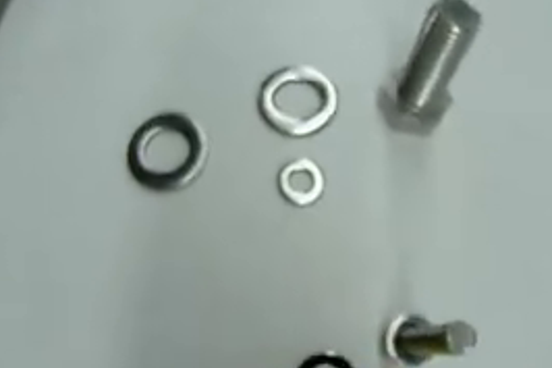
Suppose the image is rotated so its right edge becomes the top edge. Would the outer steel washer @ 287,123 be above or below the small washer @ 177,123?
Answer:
Above.
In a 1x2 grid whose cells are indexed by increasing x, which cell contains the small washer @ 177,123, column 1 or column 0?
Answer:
Column 0.
